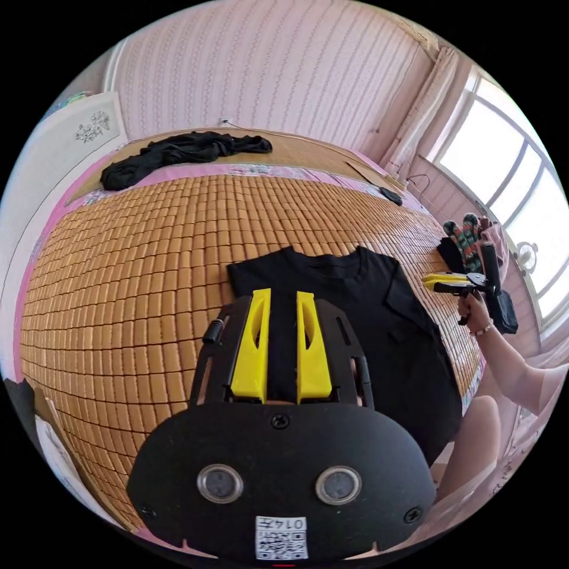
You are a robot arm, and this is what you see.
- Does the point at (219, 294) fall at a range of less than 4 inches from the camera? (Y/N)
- N
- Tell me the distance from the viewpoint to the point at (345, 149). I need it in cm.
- ~108.5 centimeters
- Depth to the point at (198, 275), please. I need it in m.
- ~0.229 meters
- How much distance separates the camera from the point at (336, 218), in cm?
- ~40.2 centimeters
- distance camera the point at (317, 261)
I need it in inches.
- ~11.9 inches
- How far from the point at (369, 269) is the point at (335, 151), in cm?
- ~114.6 centimeters
